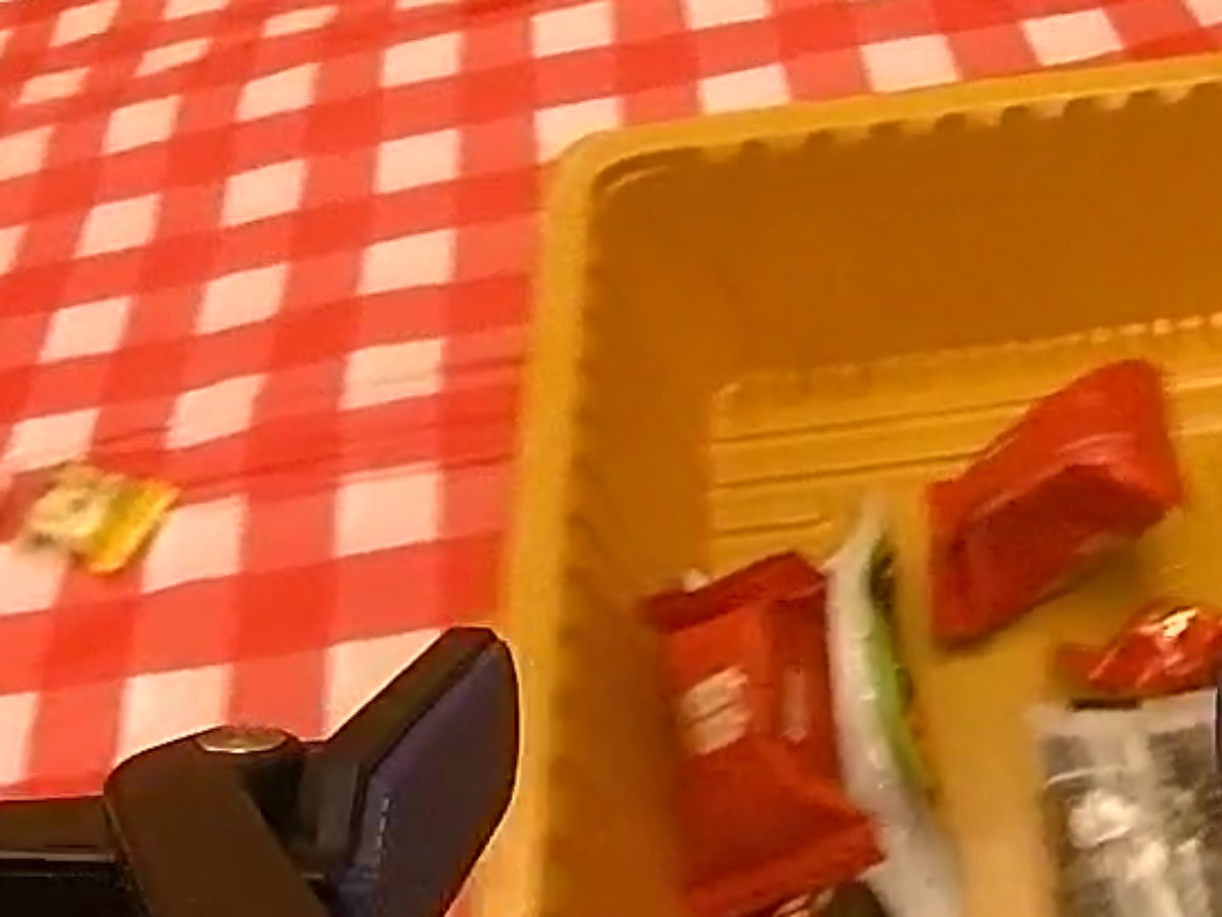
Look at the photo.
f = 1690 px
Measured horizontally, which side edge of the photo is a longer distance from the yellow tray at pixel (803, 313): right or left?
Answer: Left
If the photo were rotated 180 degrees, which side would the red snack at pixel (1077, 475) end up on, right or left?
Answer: Left
